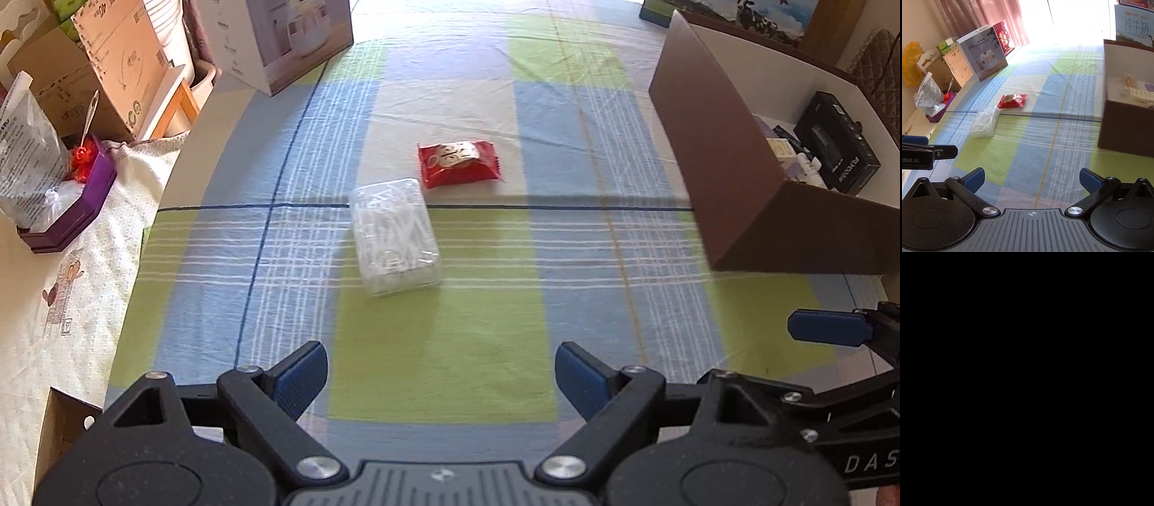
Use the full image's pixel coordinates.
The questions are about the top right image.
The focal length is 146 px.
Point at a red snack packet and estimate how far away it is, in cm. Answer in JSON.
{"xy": [1013, 101], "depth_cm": 36.0}
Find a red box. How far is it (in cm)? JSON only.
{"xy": [1003, 39], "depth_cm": 55.3}
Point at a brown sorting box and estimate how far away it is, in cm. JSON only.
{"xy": [1141, 133], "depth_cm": 17.5}
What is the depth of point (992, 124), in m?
0.34
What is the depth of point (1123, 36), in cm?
37.8
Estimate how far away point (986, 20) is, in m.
1.17
